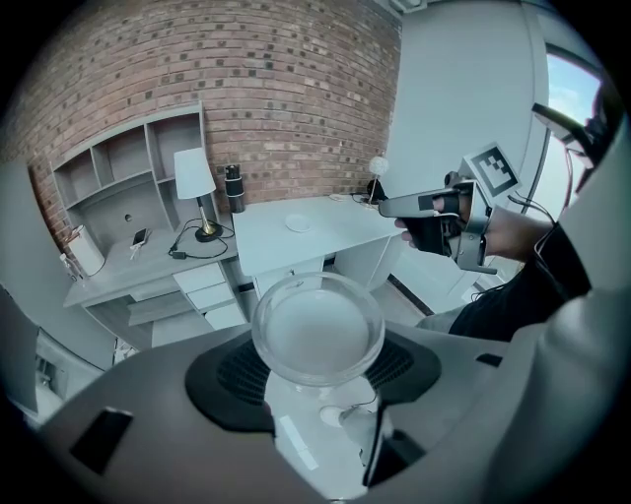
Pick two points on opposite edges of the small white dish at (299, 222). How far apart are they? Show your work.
Actual size ≈ 12.4 cm
Opposite edges: (285, 223), (311, 223)
Apparent size = 311 − 285 = 26 px
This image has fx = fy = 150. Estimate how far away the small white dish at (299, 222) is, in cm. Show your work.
Distance = focal length × actual size / apparent size = 150 × 12.4 / 26 = 71.5 cm
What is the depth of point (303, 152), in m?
0.853
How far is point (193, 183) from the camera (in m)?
0.426
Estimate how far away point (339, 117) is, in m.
0.807
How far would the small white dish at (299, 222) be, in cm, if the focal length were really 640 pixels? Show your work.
Distance = focal length × actual size / apparent size = 640 × 12.4 / 26 = 305.2 cm
